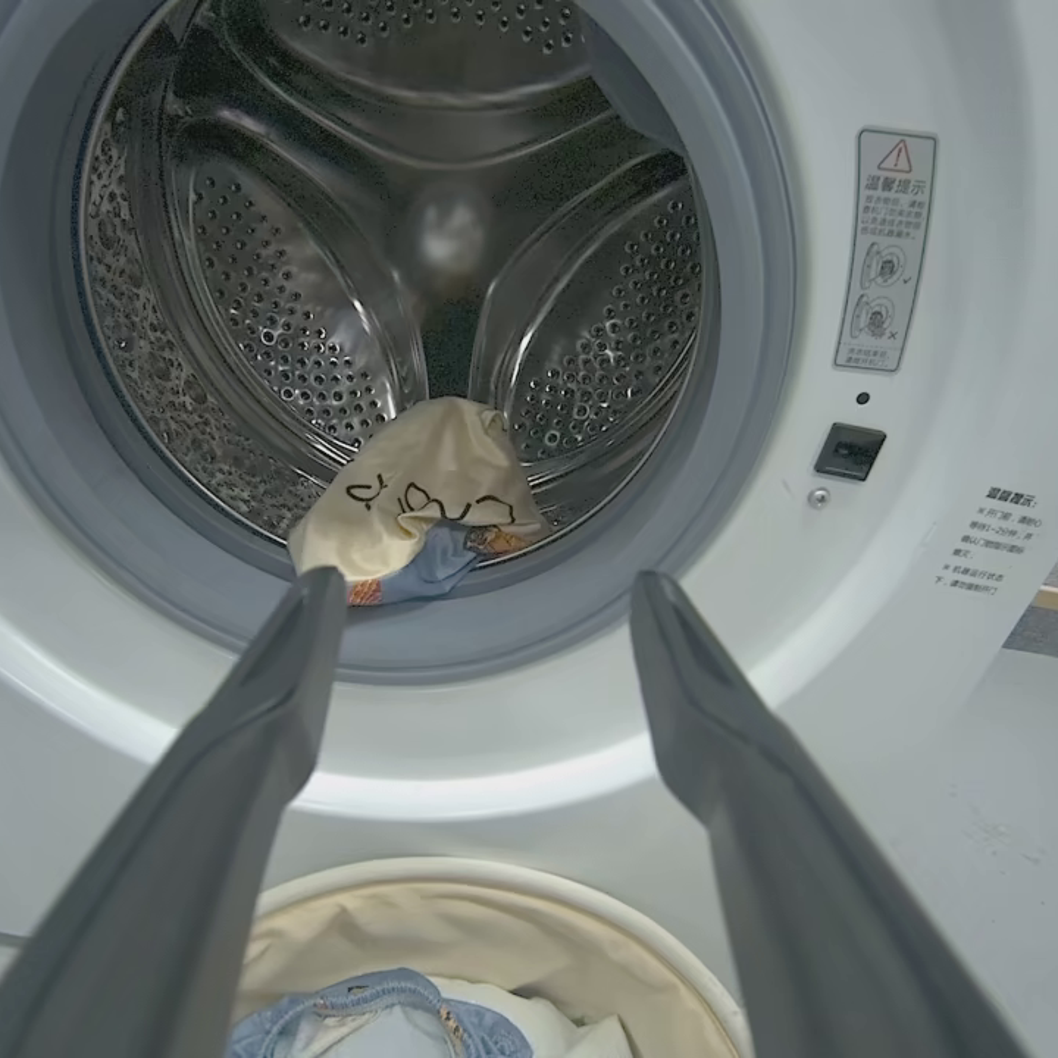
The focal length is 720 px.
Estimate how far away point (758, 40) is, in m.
0.225
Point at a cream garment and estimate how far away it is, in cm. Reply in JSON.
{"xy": [432, 472], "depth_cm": 44.5}
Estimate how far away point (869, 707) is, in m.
0.336
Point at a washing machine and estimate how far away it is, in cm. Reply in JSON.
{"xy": [40, 259], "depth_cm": 29.4}
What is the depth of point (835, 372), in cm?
27.6
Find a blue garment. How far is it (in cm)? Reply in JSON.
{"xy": [379, 1011], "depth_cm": 36.0}
